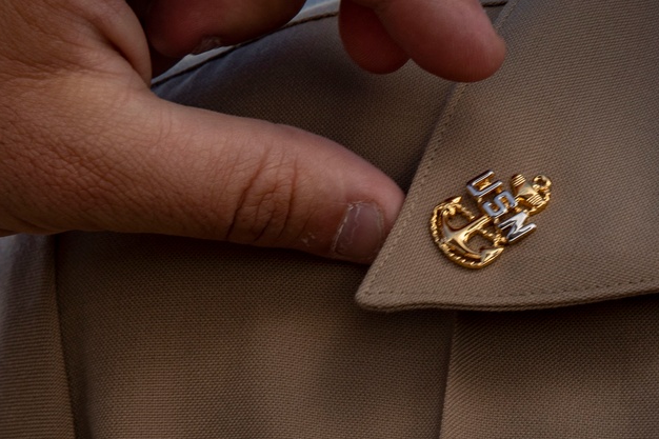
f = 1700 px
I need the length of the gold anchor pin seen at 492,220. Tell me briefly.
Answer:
Around 2.5 centimetres long.
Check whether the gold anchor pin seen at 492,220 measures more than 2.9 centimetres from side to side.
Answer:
no
